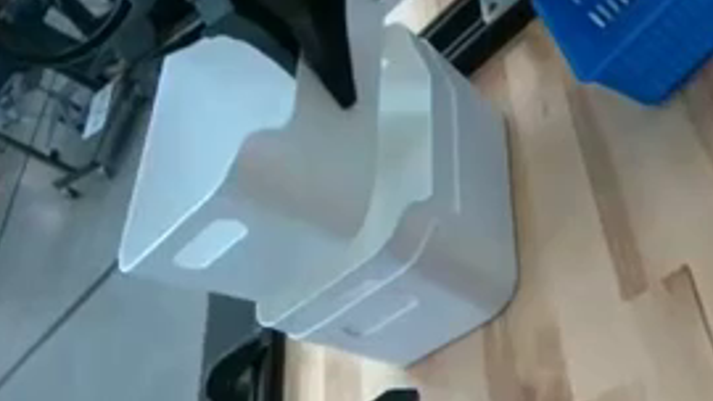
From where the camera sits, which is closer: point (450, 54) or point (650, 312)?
point (650, 312)

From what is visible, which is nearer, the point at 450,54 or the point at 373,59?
the point at 373,59

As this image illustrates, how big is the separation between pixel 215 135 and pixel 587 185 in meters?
0.231

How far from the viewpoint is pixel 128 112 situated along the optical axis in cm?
473.7

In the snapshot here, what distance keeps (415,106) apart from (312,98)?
11.8 cm

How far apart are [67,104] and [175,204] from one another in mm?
4775

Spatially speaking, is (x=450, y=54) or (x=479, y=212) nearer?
(x=479, y=212)

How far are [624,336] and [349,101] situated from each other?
19.6cm

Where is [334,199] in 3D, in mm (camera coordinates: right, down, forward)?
(-10, 0, 471)

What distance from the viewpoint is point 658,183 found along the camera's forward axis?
0.470m

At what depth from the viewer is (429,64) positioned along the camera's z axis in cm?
59.0

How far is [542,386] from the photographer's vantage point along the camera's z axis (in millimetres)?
473

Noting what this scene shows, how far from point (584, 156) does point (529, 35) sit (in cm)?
15.1

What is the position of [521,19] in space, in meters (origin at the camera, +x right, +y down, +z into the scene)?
(0.128, -0.138, 0.659)

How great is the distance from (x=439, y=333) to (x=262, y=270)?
120 mm

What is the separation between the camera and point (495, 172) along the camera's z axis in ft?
1.898

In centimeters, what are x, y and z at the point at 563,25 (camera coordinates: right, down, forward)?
(13.1, -11.0, 53.5)

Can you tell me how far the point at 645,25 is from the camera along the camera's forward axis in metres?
0.460

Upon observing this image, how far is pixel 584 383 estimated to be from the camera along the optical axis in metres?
0.448

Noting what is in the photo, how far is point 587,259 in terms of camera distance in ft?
1.607

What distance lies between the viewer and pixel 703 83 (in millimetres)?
477
